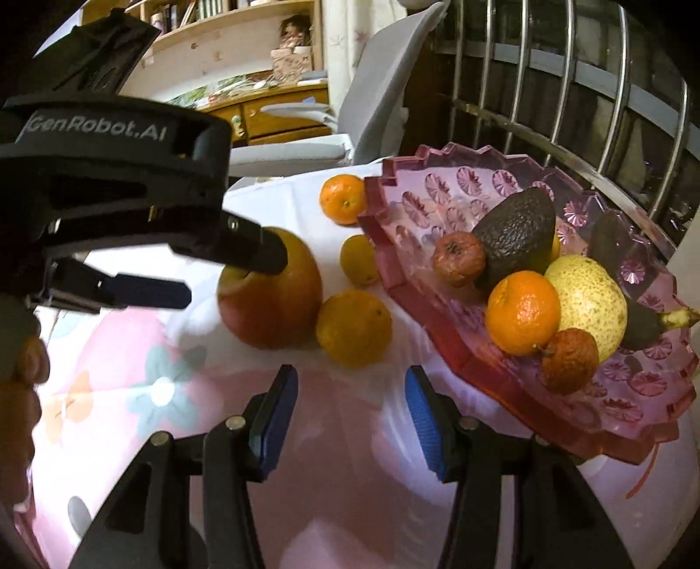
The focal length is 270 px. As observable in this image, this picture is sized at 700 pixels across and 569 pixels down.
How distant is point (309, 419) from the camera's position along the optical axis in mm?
133

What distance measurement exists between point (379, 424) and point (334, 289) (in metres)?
0.098

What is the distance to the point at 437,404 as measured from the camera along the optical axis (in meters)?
0.084

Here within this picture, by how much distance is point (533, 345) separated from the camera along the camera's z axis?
0.109 metres

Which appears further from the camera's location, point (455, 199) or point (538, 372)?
point (455, 199)

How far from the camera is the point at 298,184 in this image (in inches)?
11.79

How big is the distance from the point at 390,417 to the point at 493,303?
81 mm

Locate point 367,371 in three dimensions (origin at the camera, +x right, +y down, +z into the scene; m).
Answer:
(0.009, 0.040, 0.150)

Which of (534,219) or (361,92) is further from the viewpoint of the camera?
(361,92)

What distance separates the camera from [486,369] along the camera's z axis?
0.244 ft

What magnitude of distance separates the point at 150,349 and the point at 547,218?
291 mm

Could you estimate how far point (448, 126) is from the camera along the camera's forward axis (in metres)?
0.623

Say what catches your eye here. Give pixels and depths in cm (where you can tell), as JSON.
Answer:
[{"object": "avocado", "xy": [516, 237], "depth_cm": 13.3}, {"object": "pink glass bowl", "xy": [460, 193]}, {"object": "grey office chair", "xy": [372, 88]}, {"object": "metal railing", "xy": [569, 88]}, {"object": "mandarin", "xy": [344, 199], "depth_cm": 21.4}, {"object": "pear", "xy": [591, 298]}]

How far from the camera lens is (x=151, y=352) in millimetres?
158

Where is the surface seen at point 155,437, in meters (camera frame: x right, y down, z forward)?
(-0.063, 0.044, 0.060)

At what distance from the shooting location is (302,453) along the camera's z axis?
12.1cm

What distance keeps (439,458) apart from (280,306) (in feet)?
0.320

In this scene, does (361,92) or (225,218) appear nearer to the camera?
(225,218)
